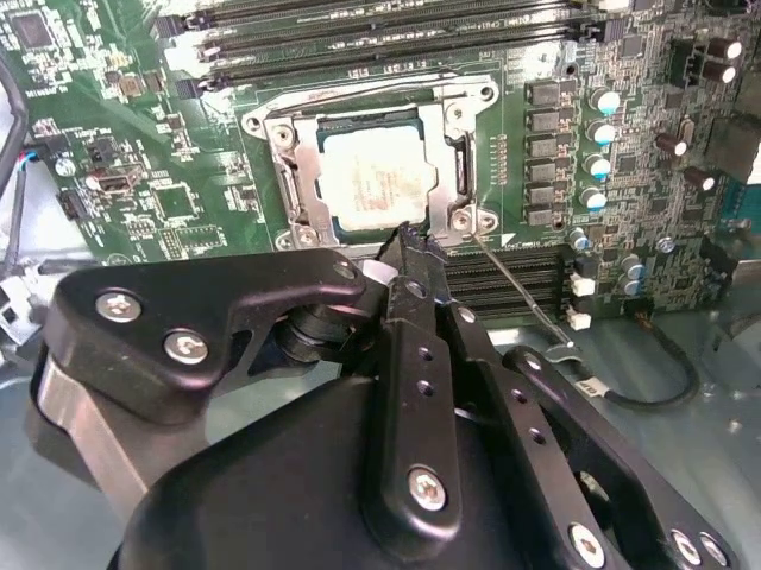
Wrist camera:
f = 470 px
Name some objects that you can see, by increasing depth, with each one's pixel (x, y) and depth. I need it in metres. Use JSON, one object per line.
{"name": "metal CPU socket bracket", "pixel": [446, 108], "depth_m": 0.182}
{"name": "green motherboard", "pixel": [164, 130], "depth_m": 0.194}
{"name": "black cable", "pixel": [671, 347], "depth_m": 0.213}
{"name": "metal lever rod", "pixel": [561, 336], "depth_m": 0.235}
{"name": "black cable", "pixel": [49, 266], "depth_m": 0.250}

